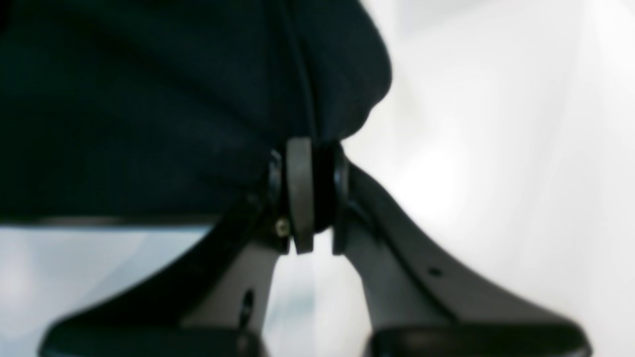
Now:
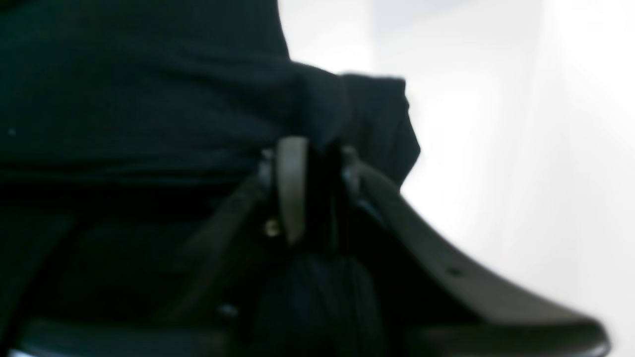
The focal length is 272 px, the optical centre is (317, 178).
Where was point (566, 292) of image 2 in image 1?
[574, 297]
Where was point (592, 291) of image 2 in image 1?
[601, 296]
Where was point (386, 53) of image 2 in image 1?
[407, 41]
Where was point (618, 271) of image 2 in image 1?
[631, 276]
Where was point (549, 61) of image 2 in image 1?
[591, 47]
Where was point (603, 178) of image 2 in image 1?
[631, 180]
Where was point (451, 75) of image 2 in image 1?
[478, 65]
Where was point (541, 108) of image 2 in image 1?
[575, 103]
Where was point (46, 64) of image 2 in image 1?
[39, 65]
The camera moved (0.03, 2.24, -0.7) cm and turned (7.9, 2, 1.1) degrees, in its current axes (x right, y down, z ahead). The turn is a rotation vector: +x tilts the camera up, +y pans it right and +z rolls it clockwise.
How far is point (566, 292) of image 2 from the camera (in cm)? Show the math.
In image 1: (574, 297)
Lens distortion: small
Corrected for the turn = (574, 297) rotated by (-7.9, -2, -1.1) degrees = (577, 335)
Parallax in y = 335 − 292 = 43 px
Pixels from centre = 335 − 178 = 157 px
Depth = (focal length × move down − pixels from centre × move ahead) / parallax = (272 × 2.24 − 157 × (-0.7)) / 43 = (609.28 − (-109.9)) / 43 = 719.18 / 43 = 16.7 cm
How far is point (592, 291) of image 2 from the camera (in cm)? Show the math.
In image 1: (601, 296)
Lens distortion: small
Corrected for the turn = (601, 296) rotated by (-7.9, -2, -1.1) degrees = (603, 332)
Parallax in y = 332 − 291 = 41 px
Pixels from centre = 332 − 178 = 154 px
Depth = (focal length × move down − pixels from centre × move ahead) / parallax = (272 × 2.24 − 154 × (-0.7)) / 41 = (609.28 − (-107.8)) / 41 = 717.08 / 41 = 17.5 cm
